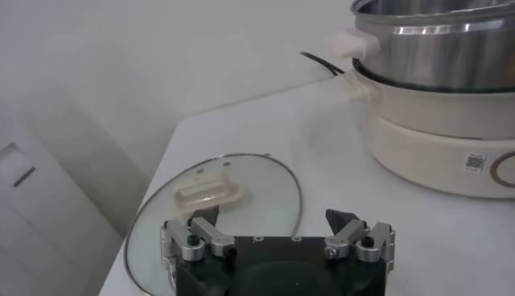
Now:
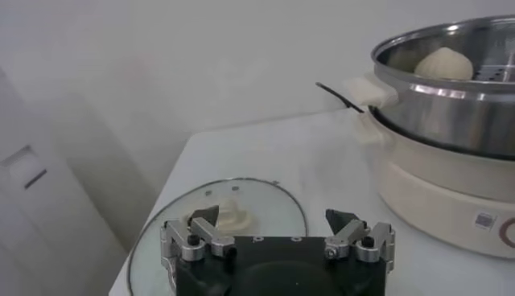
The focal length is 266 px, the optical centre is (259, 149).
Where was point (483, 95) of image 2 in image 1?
[468, 25]
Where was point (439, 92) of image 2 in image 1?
[423, 30]
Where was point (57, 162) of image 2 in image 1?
[44, 158]
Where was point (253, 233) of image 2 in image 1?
[247, 205]
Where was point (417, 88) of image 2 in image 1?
[400, 31]
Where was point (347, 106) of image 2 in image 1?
[334, 73]
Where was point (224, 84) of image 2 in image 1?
[207, 62]
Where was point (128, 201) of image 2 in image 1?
[124, 194]
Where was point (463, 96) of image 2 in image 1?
[447, 31]
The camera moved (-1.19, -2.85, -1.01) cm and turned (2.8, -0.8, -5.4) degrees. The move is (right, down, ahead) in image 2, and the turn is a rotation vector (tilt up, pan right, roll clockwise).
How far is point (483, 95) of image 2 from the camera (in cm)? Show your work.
Same point in image 1: (468, 25)
Lens distortion: small
Without the rotation = (468, 25) rotated by (-2.8, 0.8, 5.4) degrees = (480, 59)
Parallax in y = 59 − 95 = -36 px
Pixels from centre = 59 − 149 = -90 px
Depth = (focal length × move down − pixels from centre × move ahead) / parallax = (266 × (-2.85) − (-90) × (-1.01)) / (-36) = (-758.1 − 90.9) / (-36) = -849 / (-36) = 23.6 cm
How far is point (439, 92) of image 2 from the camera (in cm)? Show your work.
Same point in image 1: (423, 30)
Lens distortion: small
Without the rotation = (423, 30) rotated by (-2.8, 0.8, 5.4) degrees = (435, 60)
Parallax in y = 60 − 92 = -32 px
Pixels from centre = 60 − 149 = -89 px
Depth = (focal length × move down − pixels from centre × move ahead) / parallax = (266 × (-2.85) − (-89) × (-1.01)) / (-32) = (-758.1 − 89.89) / (-32) = -847.99 / (-32) = 26.5 cm
